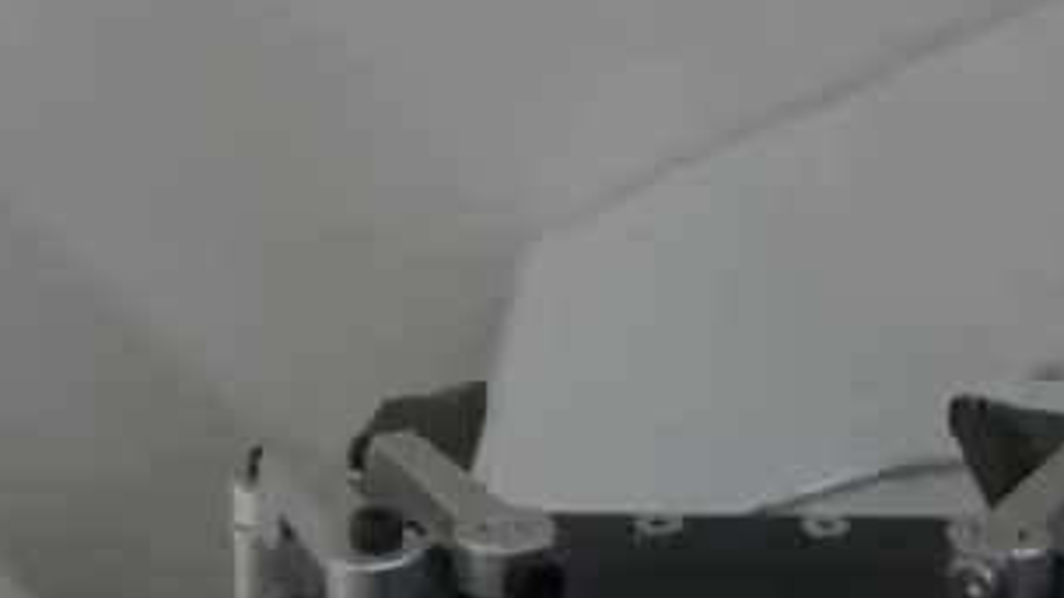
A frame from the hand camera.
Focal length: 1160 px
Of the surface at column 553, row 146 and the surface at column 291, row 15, the surface at column 291, row 15 is higher.
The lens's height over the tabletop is 11.4 inches.
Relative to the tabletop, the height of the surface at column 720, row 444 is 0.0 inches.
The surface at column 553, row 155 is 1.6 inches above the tabletop.
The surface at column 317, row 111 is 5.0 inches above the tabletop.
